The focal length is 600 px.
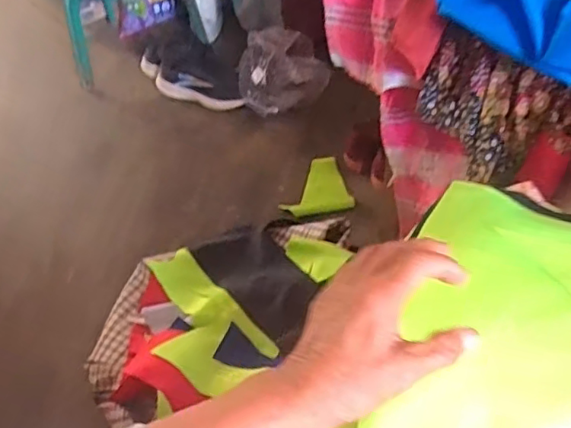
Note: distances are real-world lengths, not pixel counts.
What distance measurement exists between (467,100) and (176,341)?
1.709 ft

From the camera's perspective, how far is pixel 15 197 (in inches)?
48.56

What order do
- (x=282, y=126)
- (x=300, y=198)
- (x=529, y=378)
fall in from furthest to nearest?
(x=282, y=126), (x=300, y=198), (x=529, y=378)

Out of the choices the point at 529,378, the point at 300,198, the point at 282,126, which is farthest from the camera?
the point at 282,126

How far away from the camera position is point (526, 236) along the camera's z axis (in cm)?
47.9

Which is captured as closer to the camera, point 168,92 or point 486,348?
point 486,348

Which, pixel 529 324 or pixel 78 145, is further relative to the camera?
pixel 78 145

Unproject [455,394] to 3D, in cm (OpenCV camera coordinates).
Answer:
(11.4, 12.1, 40.0)

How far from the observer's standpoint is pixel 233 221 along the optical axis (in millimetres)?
1204

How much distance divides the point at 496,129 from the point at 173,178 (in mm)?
740

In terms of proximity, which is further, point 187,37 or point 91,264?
point 187,37

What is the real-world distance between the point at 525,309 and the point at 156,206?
0.909m

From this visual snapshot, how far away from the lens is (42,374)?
98.3 centimetres

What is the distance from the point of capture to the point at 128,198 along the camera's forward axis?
1.232 m

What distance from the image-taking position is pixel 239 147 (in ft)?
4.399

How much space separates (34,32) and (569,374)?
60.52 inches

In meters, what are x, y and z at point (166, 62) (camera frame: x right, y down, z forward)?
(-0.278, -0.354, 1.387)

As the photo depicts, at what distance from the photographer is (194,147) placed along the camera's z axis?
134.5 cm

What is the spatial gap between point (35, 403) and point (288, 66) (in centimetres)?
87.5

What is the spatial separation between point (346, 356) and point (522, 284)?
0.179m

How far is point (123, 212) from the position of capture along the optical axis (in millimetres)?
1211

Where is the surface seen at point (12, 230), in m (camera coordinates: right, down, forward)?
(-0.537, 0.032, 1.171)

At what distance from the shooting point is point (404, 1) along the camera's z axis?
751 mm
